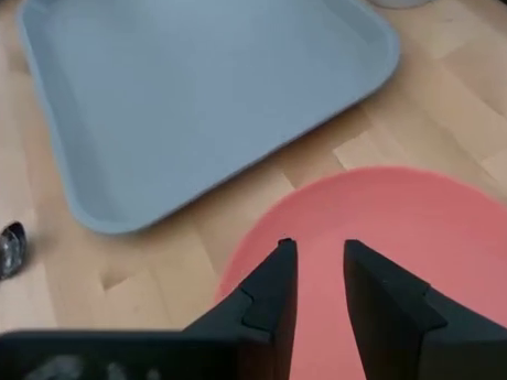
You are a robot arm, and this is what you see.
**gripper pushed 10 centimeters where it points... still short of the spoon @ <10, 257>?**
Yes.

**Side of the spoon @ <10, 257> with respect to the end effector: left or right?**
Left.

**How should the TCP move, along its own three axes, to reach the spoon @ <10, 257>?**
Left 26.3 centimeters, then down 11.1 centimeters, then forward 18.8 centimeters.

